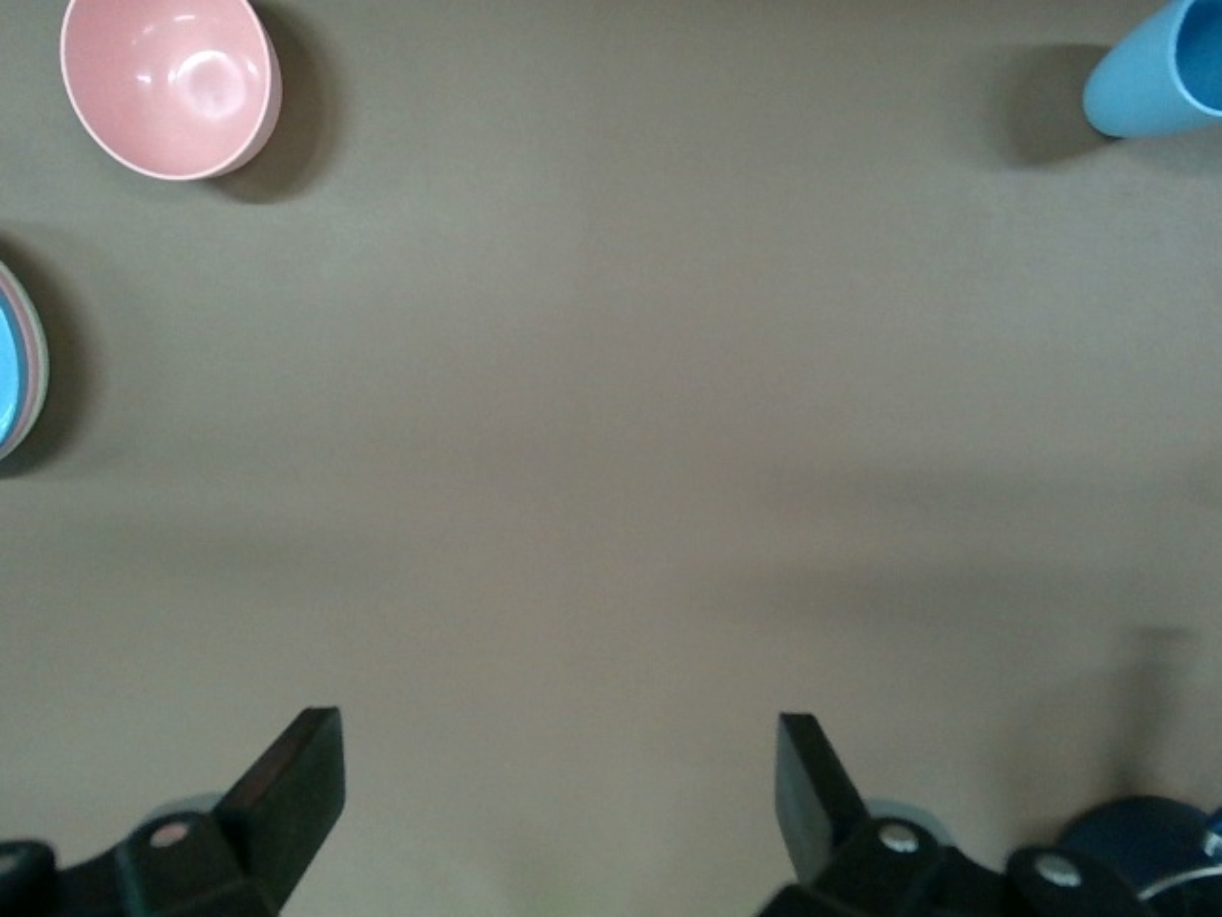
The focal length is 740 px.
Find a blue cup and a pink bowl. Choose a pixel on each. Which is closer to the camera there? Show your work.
Blue cup: pixel (1156, 85), depth ≈ 41.7 cm
Pink bowl: pixel (172, 81), depth ≈ 50.5 cm
Compare the depths: 41.7 < 50.5
Closer to the camera: blue cup
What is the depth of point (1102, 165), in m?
0.50
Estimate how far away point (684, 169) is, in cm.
51.5
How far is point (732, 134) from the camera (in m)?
0.51
